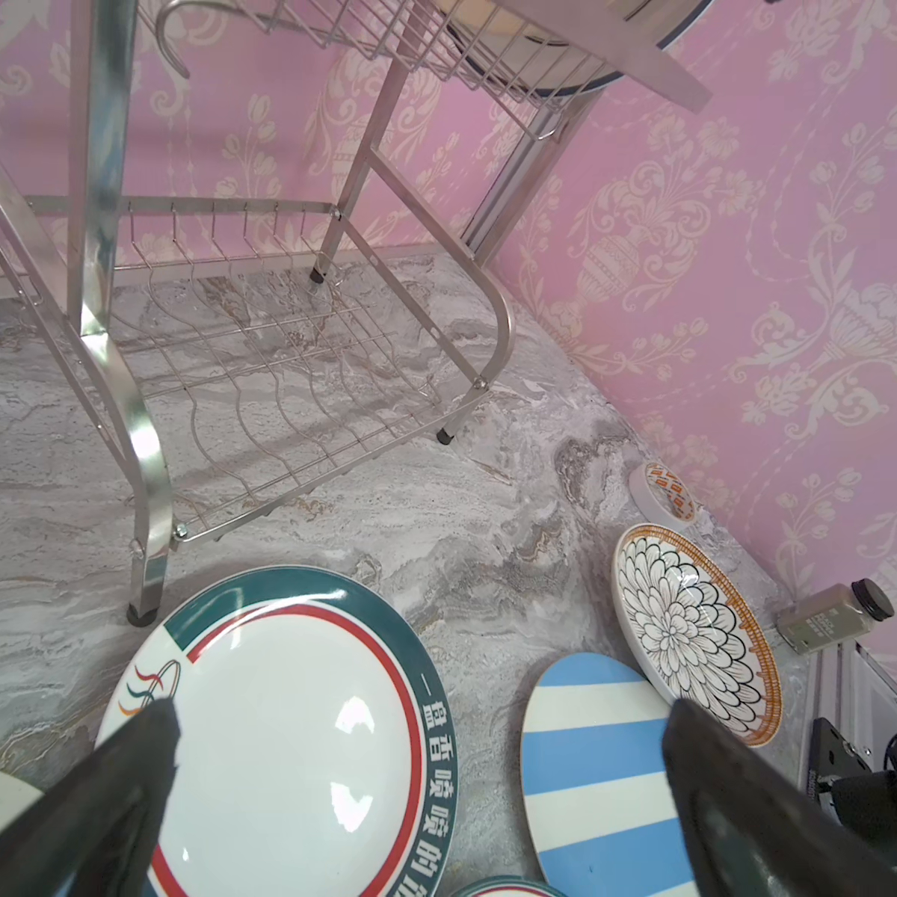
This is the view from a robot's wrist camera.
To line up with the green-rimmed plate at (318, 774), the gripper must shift left.
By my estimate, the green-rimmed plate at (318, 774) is 29.6 cm from the camera.
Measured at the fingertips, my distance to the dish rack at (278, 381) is 39.9 cm.
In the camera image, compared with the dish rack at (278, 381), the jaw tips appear lower.
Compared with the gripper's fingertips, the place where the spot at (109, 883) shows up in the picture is lower.
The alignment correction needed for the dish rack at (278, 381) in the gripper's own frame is 12.3 cm left and 7.3 cm down.
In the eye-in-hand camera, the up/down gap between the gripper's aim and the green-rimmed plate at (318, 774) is 20.9 cm down.
